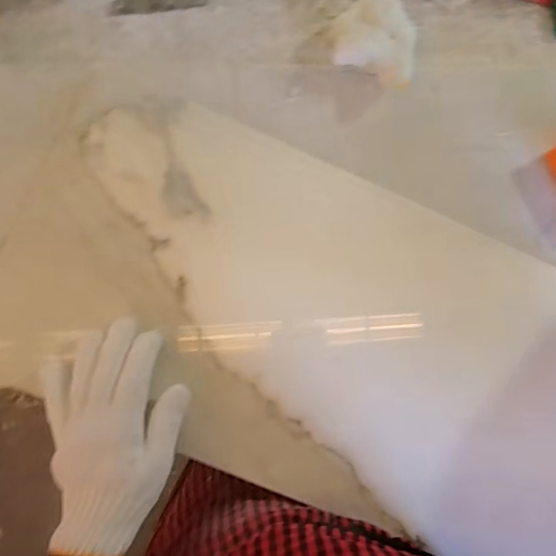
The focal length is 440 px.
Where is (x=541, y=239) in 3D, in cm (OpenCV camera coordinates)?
(27.6, -3.9, 42.8)

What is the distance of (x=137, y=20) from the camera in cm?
47.7

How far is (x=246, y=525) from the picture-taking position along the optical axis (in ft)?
1.193

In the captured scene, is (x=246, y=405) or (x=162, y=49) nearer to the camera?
(x=246, y=405)

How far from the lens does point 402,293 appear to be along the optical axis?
430mm

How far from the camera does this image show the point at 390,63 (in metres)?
0.431

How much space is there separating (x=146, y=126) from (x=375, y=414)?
0.353 m

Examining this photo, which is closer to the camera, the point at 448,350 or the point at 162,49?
the point at 448,350

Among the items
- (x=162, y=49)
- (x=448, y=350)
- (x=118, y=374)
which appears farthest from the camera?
(x=162, y=49)

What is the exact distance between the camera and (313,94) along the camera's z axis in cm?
45.2

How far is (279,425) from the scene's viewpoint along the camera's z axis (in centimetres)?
39.8

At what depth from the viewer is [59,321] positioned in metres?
0.408

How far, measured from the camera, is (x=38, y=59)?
1.529ft

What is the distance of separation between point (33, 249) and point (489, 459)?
18.66 inches

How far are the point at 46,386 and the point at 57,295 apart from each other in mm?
78

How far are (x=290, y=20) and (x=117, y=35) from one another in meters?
0.174

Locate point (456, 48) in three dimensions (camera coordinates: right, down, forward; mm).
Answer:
(196, -248, 468)

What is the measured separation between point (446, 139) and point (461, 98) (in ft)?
0.149

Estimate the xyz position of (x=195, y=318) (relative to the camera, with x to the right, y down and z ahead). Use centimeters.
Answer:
(-7.3, 3.9, 41.3)

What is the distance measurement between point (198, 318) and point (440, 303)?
0.781 ft

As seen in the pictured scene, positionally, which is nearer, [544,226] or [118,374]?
[118,374]

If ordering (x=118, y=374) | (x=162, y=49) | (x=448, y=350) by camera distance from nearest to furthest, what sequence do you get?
(x=118, y=374) < (x=448, y=350) < (x=162, y=49)

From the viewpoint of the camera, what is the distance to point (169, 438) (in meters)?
0.372
